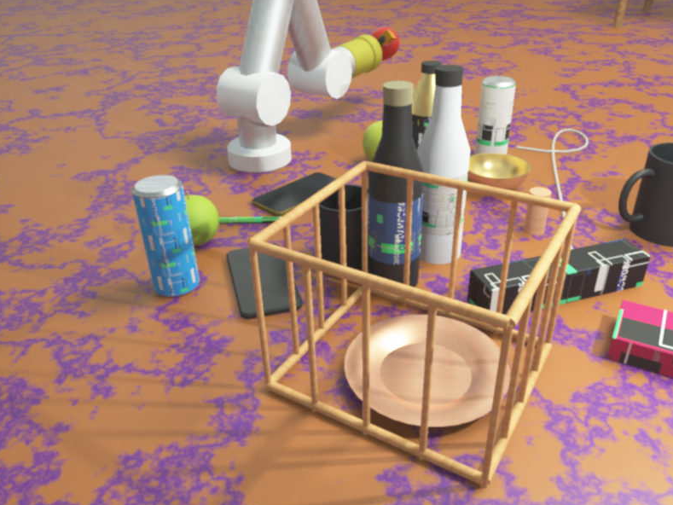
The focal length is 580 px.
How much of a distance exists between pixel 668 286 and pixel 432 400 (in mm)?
343

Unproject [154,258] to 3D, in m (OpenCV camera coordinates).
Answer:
(-0.201, 0.006, 0.648)

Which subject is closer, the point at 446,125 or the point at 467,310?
the point at 467,310

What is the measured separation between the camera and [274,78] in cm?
93.1

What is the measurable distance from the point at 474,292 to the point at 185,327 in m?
0.315

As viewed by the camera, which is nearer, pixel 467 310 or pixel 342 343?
pixel 467 310

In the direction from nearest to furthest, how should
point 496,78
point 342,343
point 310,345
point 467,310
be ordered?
point 467,310 < point 310,345 < point 342,343 < point 496,78

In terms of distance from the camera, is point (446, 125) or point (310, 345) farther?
point (446, 125)

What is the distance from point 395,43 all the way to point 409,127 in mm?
703

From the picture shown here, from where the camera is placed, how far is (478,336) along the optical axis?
58.1 cm

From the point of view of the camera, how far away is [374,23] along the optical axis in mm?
2149

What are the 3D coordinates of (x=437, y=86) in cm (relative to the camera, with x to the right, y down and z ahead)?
(10.9, -18.0, 63.5)

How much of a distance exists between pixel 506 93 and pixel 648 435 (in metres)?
0.602

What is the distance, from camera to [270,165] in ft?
3.213

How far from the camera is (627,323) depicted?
0.571 meters

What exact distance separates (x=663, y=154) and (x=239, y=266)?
0.567 metres

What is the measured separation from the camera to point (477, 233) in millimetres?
788

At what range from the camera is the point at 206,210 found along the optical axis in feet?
2.468

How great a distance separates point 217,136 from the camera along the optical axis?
114.5 centimetres

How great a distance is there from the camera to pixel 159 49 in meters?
1.869

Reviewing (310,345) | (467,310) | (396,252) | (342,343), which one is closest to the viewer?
(467,310)

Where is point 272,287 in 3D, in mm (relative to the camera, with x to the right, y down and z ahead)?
(-74, 40, 676)

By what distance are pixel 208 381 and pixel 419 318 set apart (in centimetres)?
22.1
